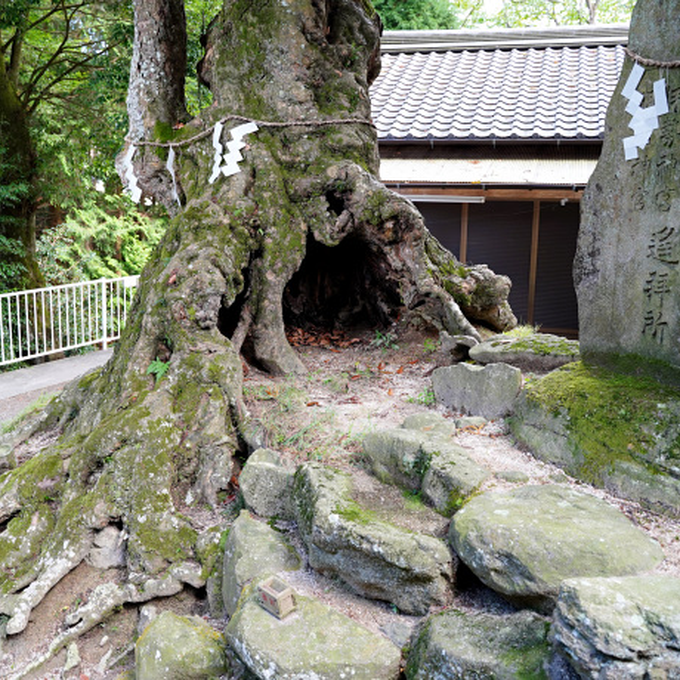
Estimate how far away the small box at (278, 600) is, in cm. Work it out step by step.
Opposite edges: (276, 576), (276, 618)
Physical size ~ 19.0 cm
Size in pixels = 618 - 576 = 42 px
Focal length ~ 680 px
Depth = focal length * physical size / size in pixels = 680 * 19.0 / 42 = 307.6 cm
